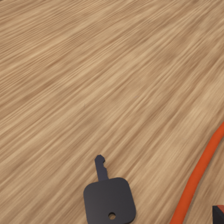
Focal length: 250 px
Would you say the key at pixel [108, 198] is behind point [205, 106], depth-wise, from the camera's view? Return a boolean.
False
Need depth of point [199, 28] from the camera.
The camera is 27.8cm from point [199, 28].
When you look at this picture and think about how far things are from the camera, which would you say is nearer, point [64, 30] or point [172, 55]?
It's point [172, 55].
From point [176, 53], how far is the key at pixel [108, 198]?
The distance is about 16.4cm.
Range to point [83, 51]?
I'd estimate 25.5cm.
how far apart point [83, 51] and point [64, 30]
That's roughly 5.2cm.
Estimate how far from the lens point [54, 55] is.
About 25.2cm.
